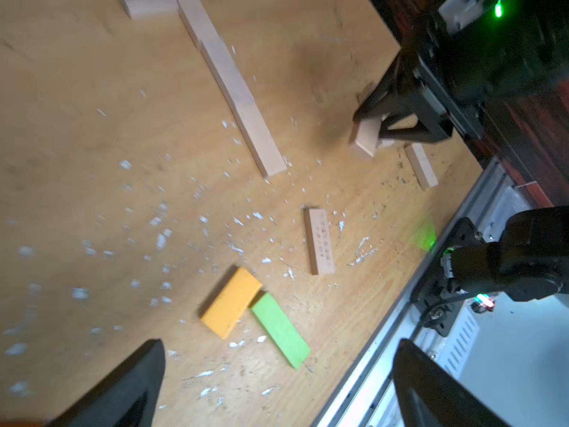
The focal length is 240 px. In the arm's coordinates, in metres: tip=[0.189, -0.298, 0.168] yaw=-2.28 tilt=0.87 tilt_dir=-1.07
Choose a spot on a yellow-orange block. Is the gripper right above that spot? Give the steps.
Yellow-orange block: at (230, 301)
Spot straight below the gripper: (212, 324)
Gap right in the image ≈ 0.016 m
Gap up in the image ≈ 0.019 m
Image right, in the arm's axes = (cos(yaw), sin(yaw)) = (cos(-2.28), sin(-2.28)) = (-0.651, -0.759)
Image up, in the arm's axes = (-sin(yaw), cos(yaw)) = (0.759, -0.651)
Move = gap right · image right + gap up · image up = 0.016 · (-0.651, -0.759) + 0.019 · (0.759, -0.651) = (0.004, -0.025) m
New position = tip + move = (0.189, -0.298) + (0.004, -0.025) = (0.193, -0.323) m
Length of the move = √(0.004² + (-0.025)²) = 0.025 m
Lined up (within 0.02 m)? 0.025 ≥ 0.02, so no
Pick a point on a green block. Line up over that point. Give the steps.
Green block: at (280, 329)
Spot straight below the gripper: (212, 324)
Gap right in the image ≈ 0.070 m
Gap up in the image ≈ -0.006 m
Image right, in the arm's axes = (cos(yaw), sin(yaw)) = (cos(-2.28), sin(-2.28)) = (-0.651, -0.759)
Image up, in the arm's axes = (-sin(yaw), cos(yaw)) = (0.759, -0.651)
Move = gap right · image right + gap up · image up = 0.070 · (-0.651, -0.759) + (-0.006) · (0.759, -0.651) = (-0.050, -0.049) m
New position = tip + move = (0.189, -0.298) + (-0.050, -0.049) = (0.139, -0.347) m
Length of the move = √((-0.050)² + (-0.049)²) = 0.070 m
Already lined up (within 0.02 m)? 0.070 ≥ 0.02, so no
